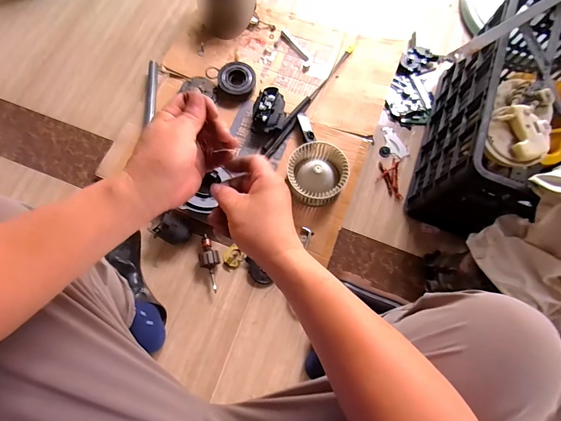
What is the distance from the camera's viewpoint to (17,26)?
937 mm

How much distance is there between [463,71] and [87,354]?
37.32 inches

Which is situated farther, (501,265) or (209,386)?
(209,386)

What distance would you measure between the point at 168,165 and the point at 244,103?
0.657 meters

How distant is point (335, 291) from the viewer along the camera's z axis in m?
0.282

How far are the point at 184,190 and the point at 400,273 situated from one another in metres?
0.642

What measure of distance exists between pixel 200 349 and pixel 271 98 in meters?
0.639

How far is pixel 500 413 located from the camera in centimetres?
29.1

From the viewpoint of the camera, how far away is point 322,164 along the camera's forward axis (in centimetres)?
76.8

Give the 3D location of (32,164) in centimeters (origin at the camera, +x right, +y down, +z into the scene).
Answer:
(-67.5, -12.5, 81.3)

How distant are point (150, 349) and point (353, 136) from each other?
0.710m

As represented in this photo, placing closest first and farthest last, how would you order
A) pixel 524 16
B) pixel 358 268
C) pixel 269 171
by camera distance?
pixel 269 171, pixel 524 16, pixel 358 268

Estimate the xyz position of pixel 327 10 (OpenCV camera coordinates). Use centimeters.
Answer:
(14.6, -63.8, 101.9)

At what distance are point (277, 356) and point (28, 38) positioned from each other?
1180 millimetres

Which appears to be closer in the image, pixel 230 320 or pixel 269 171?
pixel 269 171

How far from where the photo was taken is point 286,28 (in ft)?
3.213

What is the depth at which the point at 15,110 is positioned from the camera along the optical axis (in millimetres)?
835

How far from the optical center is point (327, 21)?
3.236 feet

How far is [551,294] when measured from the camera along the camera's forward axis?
1.868ft

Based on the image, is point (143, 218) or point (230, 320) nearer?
point (143, 218)

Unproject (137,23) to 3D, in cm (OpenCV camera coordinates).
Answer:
(-45.2, -58.7, 96.5)

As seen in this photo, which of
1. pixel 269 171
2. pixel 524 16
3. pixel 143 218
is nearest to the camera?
pixel 143 218

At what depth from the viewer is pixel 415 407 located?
0.242 meters
